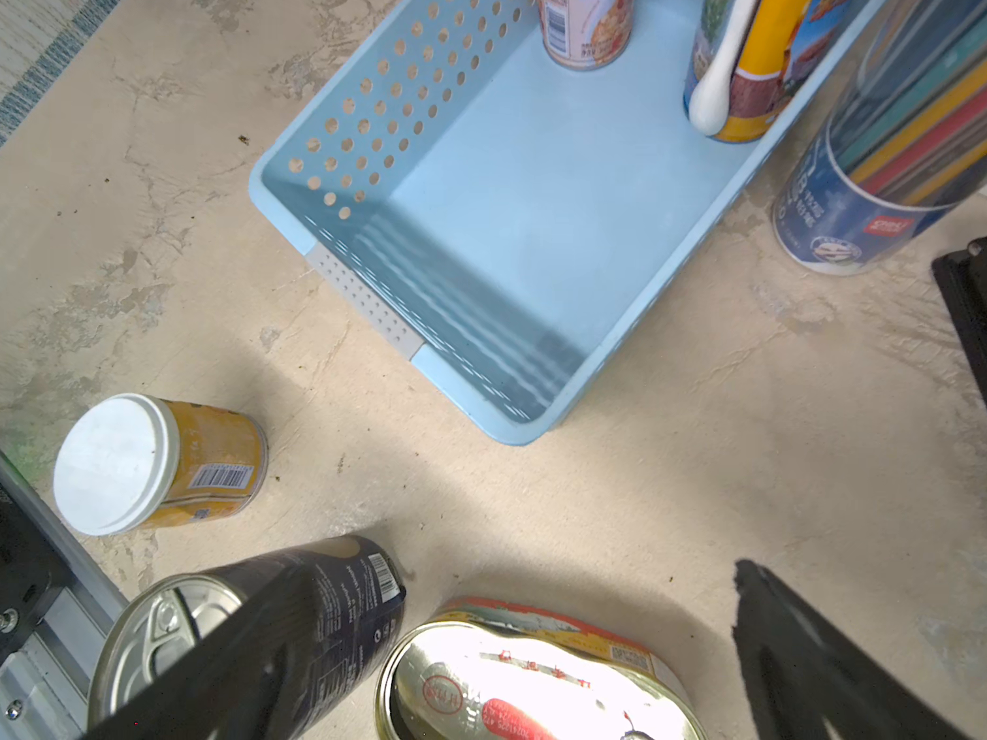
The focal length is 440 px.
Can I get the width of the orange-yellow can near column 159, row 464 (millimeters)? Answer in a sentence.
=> The true width of the orange-yellow can near column 159, row 464 is 67 mm.
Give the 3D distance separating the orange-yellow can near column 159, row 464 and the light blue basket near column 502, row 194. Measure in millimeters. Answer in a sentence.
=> The actual distance between the orange-yellow can near column 159, row 464 and the light blue basket near column 502, row 194 is close to 246 mm.
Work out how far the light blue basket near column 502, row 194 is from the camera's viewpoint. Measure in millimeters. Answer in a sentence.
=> Relative to the camera, the light blue basket near column 502, row 194 sits at a depth of 309 mm.
